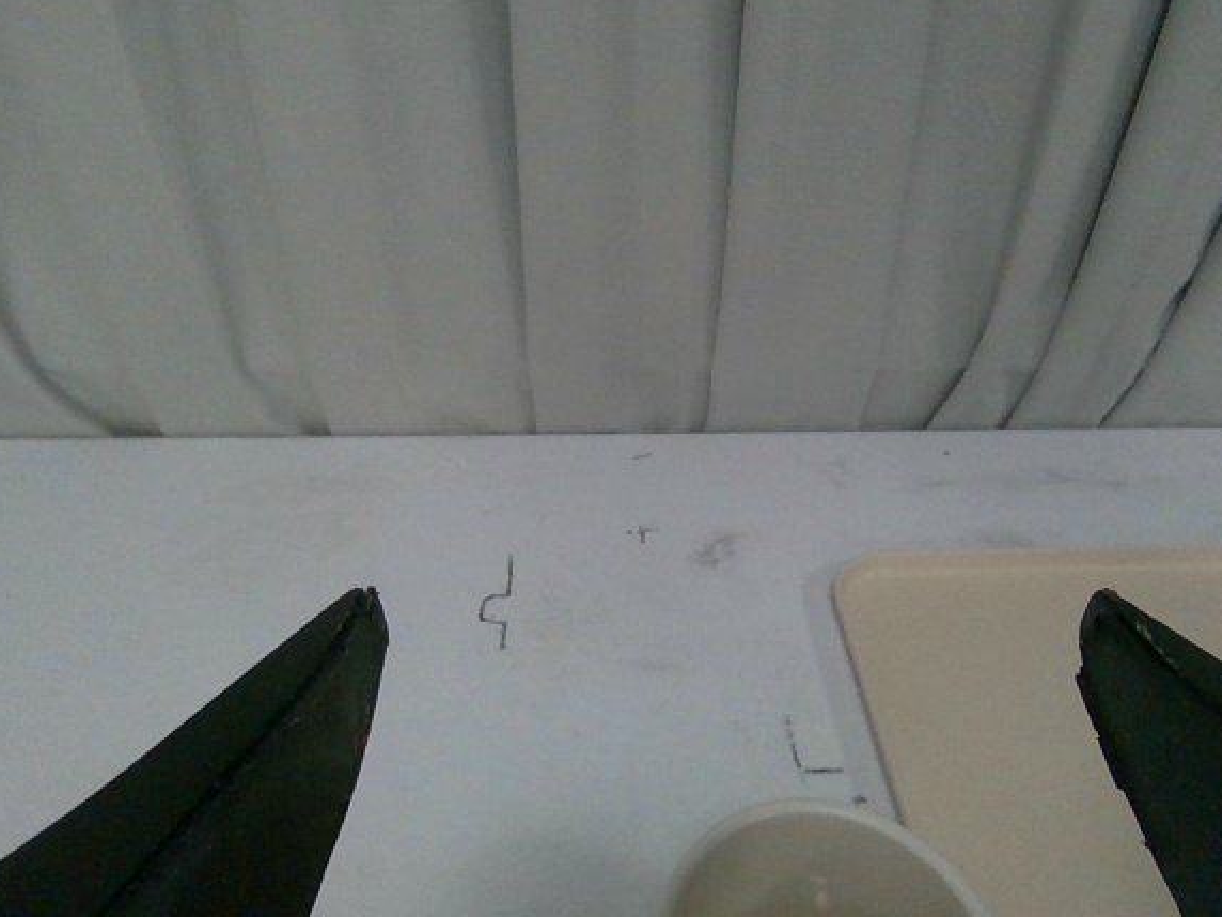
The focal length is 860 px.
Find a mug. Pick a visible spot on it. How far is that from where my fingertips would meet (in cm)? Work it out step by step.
Where the fingertips would meet: at (712, 596), depth ≈ 10.2 cm
Mug: at (819, 866), depth ≈ 26.9 cm
Forward = object depth - fingertip depth = 26.9 - 10.2 = 16.7 cm
Right of the fingertips ≈ 4.9 cm
Down from the fingertips ≈ 12.2 cm
Distance = sqrt(forward^2 + right^2 + down^2) = sqrt(16.7^2 + 4.9^2 + 12.2^2) = 21.3 cm
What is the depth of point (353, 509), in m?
0.535
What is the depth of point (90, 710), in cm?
40.2
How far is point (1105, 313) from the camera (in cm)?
54.6
